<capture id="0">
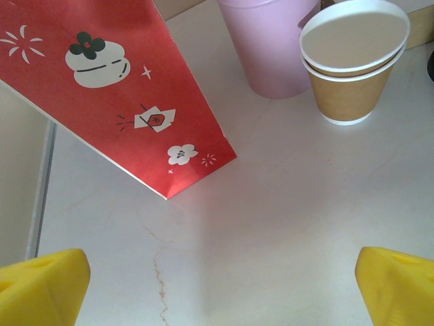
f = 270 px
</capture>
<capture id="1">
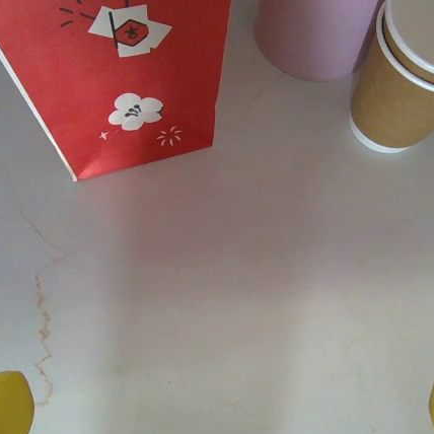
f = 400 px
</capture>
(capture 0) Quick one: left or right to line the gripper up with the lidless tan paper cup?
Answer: right
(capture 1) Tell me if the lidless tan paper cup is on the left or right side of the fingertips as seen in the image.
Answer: right
